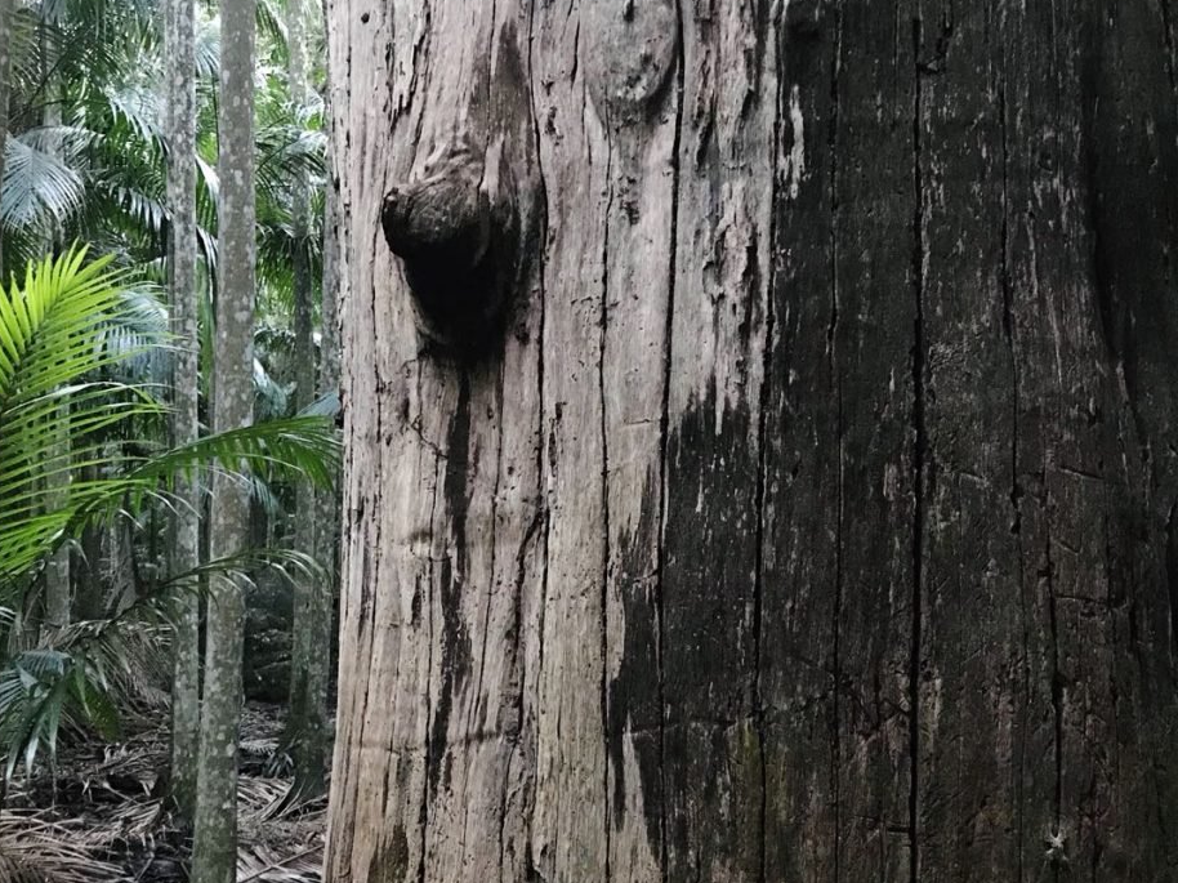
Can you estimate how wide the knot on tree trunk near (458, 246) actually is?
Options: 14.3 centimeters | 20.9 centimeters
14.3 centimeters
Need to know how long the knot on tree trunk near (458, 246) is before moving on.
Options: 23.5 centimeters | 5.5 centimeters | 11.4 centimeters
23.5 centimeters
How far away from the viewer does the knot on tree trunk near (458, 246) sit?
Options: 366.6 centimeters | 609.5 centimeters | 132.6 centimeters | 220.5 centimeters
220.5 centimeters
